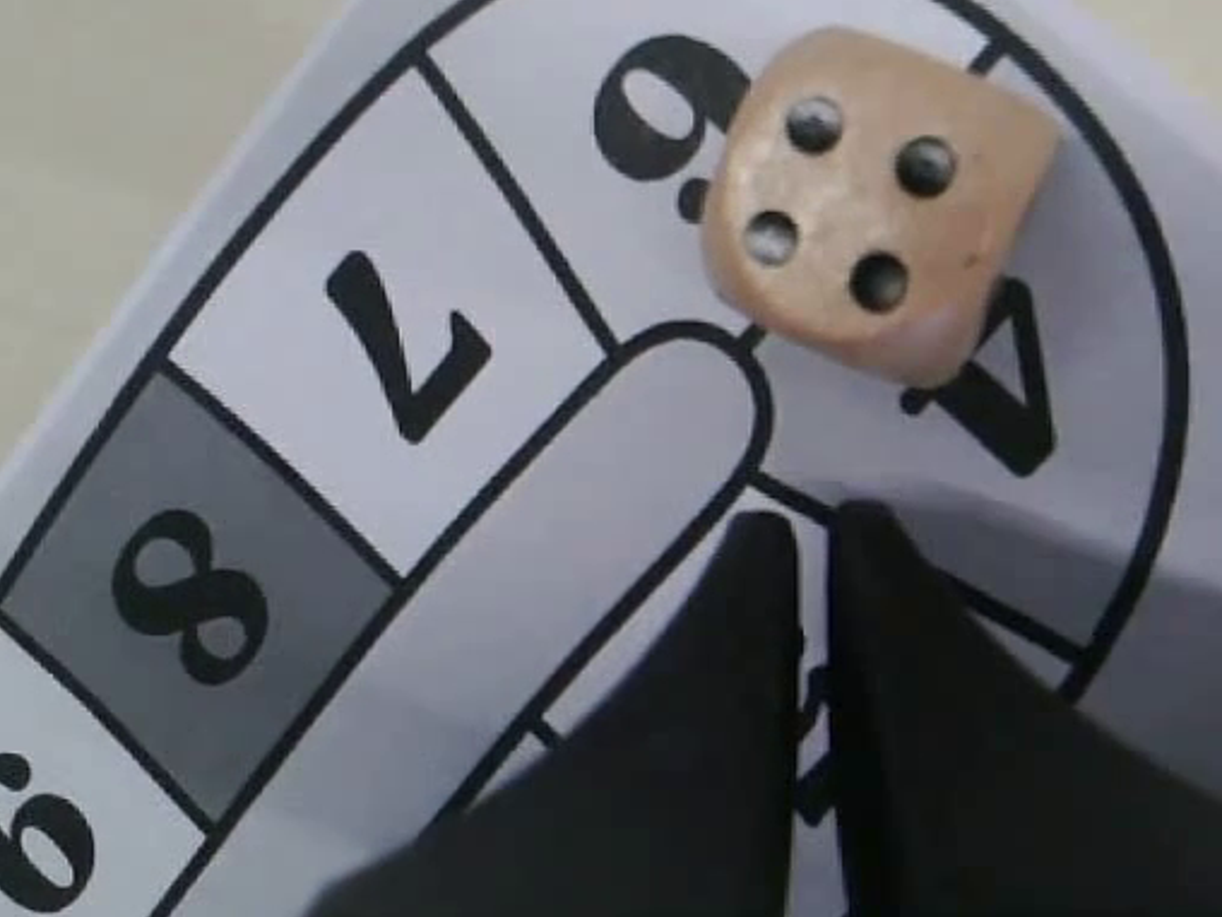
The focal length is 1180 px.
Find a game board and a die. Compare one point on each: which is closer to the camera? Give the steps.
Game board: pixel (424, 419), depth ≈ 15.4 cm
Die: pixel (879, 174), depth ≈ 11.1 cm
Depths: 11.1 < 15.4
Answer: die
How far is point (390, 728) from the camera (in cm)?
15.8
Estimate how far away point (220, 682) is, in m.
0.16
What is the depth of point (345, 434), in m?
0.16
